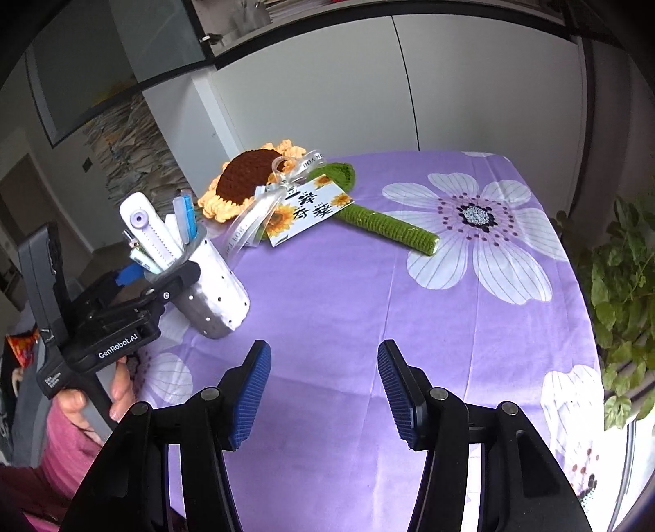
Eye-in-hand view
- what's the gap in depth from the purple flowered tabletop near (471, 327) to the point at (373, 215)
I need it in cm. Leave out the unit.
= 8.9
- What's the depth to the point at (369, 451), in cm? Leave out the unit.
= 13.9
- Please verify whether the lens is less than 10 cm from the point at (534, 338).
= no
- Range to the point at (348, 219), in cm? Leave out the unit.
= 28.7
